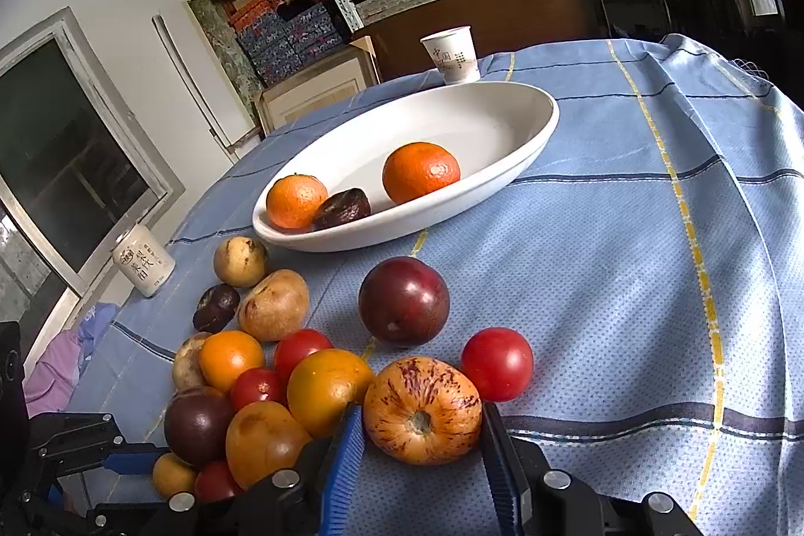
Q: The white dish at (496,128) is the goal; which way does the red tomato at (496,356) move relative to the camera: farther or closer?
A: farther
Q: If the paper cup at (451,49) had to go to where the white dish at (496,128) is, what would the move be in the camera's left/right, up/down and forward/back directions?
A: right 1.0 in, down 7.9 in, back 4.3 in
Q: Can you tell me if the speckled orange-brown fruit at (422,411) is narrow enough for a gripper that opens to 0.8 in?
A: nope
Q: The location of the paper cup at (451,49): how do I move the speckled orange-brown fruit at (422,411) there, using the camera's left/right, up/down and forward/back?
A: right 1.5 in, up 15.6 in, forward 10.5 in
Q: As the frame is displayed, does the white dish at (496,128) sit down or up from the red tomato at (496,356)?
A: up
